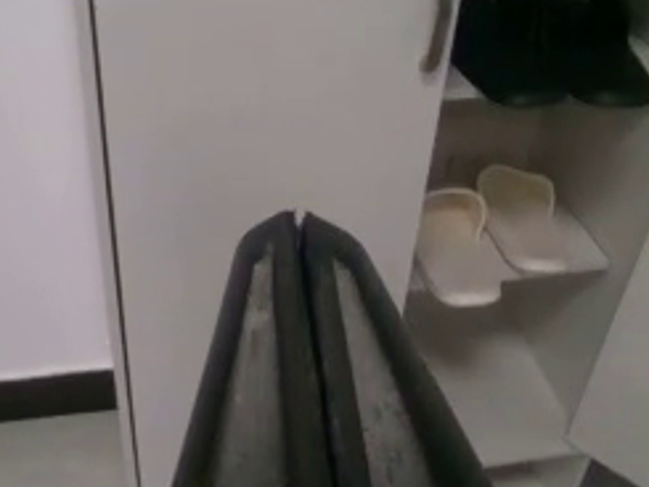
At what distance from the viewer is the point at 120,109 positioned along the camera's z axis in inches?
22.65

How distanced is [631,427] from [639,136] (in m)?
0.30

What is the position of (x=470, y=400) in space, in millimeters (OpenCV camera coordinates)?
(166, 185, 1031)

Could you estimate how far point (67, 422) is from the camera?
3.608ft

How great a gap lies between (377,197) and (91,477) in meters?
0.58

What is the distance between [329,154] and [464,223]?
29.6cm

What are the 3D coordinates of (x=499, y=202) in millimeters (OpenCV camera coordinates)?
(180, -42, 946)

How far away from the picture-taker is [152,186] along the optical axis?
62.0 centimetres

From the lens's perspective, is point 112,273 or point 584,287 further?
point 584,287

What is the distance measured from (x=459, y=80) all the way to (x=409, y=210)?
12.2cm

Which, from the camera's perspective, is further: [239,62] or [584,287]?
[584,287]

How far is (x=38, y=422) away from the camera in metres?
1.09

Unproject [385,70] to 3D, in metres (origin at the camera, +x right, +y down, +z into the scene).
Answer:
(0.040, -0.121, 0.623)

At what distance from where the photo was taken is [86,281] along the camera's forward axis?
1.00 metres

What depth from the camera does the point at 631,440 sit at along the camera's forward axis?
0.93 meters

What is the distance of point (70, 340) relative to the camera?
3.454ft

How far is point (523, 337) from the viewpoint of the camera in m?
1.11

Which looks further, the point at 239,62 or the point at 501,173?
the point at 501,173

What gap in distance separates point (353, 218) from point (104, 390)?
54.9 cm

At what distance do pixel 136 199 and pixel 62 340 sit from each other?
492mm

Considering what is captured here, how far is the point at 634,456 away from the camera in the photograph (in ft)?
3.07
